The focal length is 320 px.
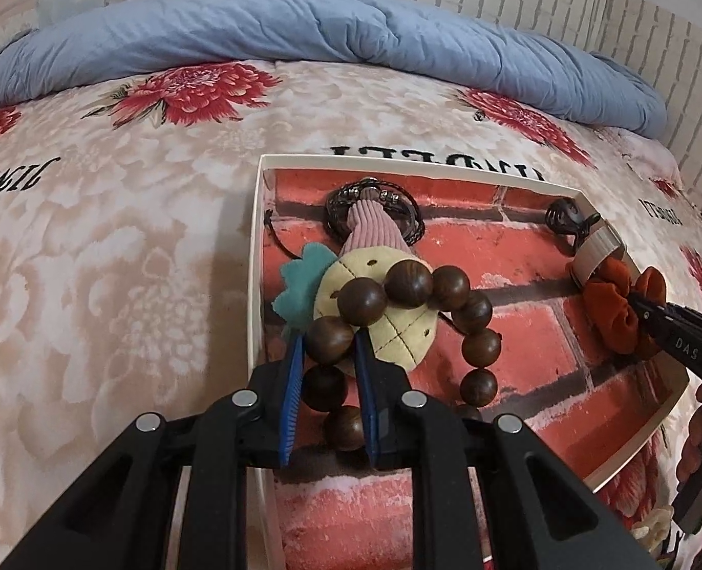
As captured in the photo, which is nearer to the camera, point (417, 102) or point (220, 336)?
point (220, 336)

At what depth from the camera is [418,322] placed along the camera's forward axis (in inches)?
5.15

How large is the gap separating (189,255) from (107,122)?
296 mm

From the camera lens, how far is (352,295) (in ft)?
0.38

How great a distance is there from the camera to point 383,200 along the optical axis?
212mm

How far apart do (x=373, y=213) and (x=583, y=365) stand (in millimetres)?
183

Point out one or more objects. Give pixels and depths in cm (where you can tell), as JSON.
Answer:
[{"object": "tray", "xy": [636, 453]}, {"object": "dark braided bracelet", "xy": [413, 227]}, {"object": "cream plush charm", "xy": [407, 335], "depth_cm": 12.9}]

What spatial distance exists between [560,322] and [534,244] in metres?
0.08

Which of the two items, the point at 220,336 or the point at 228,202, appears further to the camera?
the point at 228,202

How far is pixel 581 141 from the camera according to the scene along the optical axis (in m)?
0.51

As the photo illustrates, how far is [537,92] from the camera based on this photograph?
52.6 centimetres

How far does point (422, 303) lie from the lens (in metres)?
0.12

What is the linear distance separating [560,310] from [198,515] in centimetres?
24.4

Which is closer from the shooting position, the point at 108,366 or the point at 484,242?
the point at 108,366

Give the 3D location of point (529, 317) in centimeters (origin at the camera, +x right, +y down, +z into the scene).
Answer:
(12.2, 2.4, 19.1)

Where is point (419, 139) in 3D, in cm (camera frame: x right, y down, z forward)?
(7.8, -15.8, 31.6)

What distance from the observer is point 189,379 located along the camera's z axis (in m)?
0.13

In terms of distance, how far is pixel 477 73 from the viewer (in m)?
0.50
